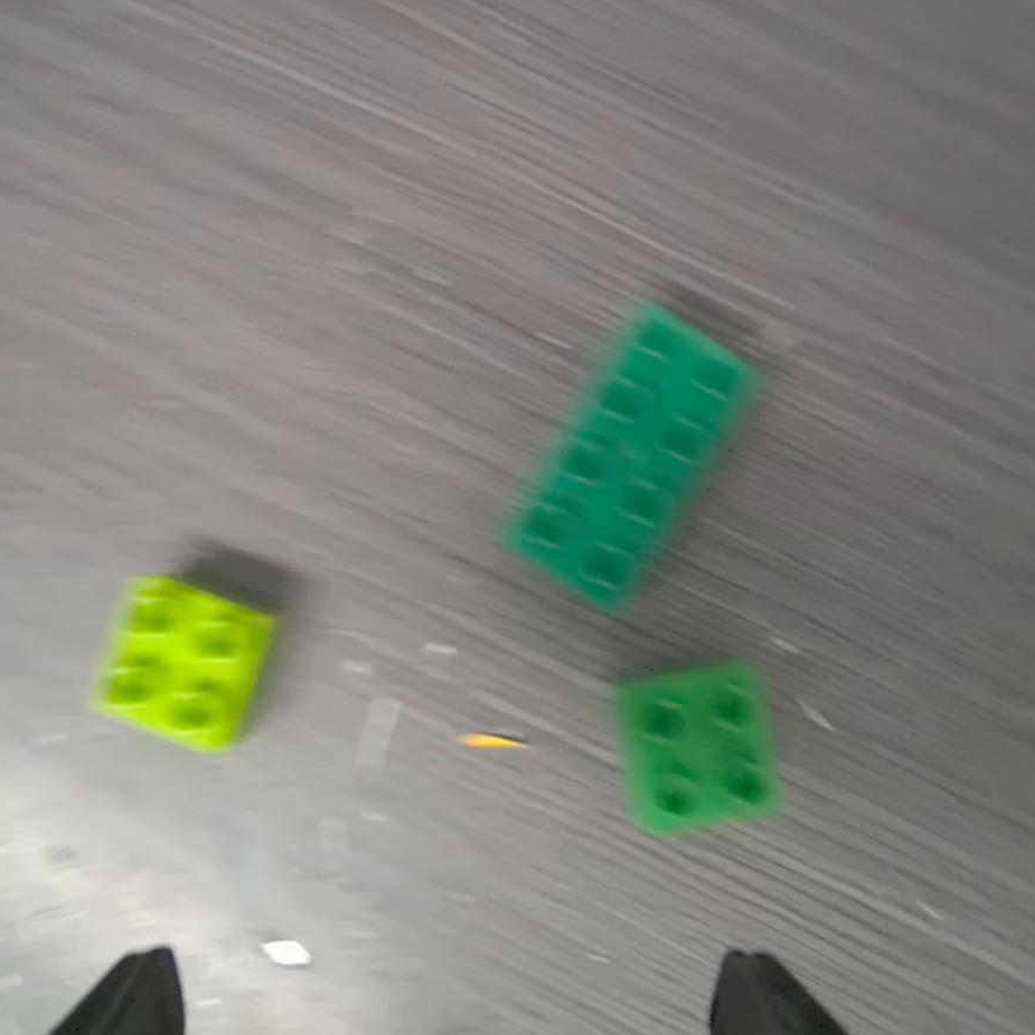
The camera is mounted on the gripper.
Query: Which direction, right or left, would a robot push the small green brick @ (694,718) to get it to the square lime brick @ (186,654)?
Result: left
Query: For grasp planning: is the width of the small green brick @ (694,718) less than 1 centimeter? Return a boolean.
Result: false
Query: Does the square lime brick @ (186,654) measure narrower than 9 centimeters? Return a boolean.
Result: true
